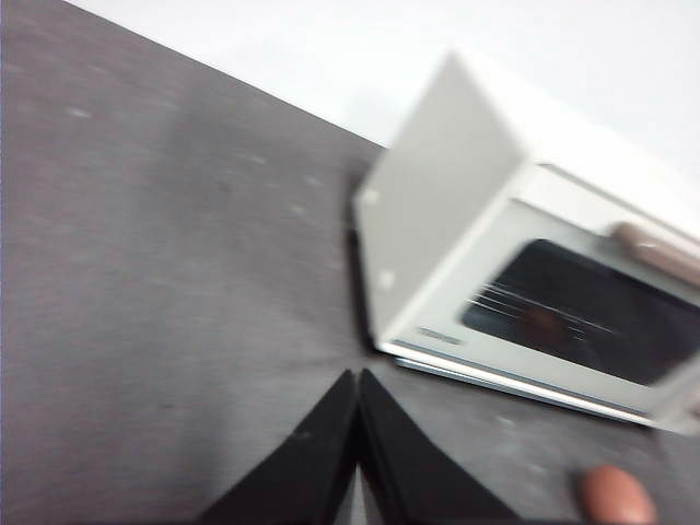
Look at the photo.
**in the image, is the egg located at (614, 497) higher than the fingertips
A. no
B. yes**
A

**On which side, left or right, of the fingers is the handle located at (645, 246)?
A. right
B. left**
A

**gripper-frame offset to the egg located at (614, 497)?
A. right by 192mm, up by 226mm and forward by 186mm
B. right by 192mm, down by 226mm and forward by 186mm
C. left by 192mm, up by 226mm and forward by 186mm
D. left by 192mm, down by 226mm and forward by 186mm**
B

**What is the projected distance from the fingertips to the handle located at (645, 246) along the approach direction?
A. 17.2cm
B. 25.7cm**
A

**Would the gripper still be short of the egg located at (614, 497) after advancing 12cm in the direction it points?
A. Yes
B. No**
A

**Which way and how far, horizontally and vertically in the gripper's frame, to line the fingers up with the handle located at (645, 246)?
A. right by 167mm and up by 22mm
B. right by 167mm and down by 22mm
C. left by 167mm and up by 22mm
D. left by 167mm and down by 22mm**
B

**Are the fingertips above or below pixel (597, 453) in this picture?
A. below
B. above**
B

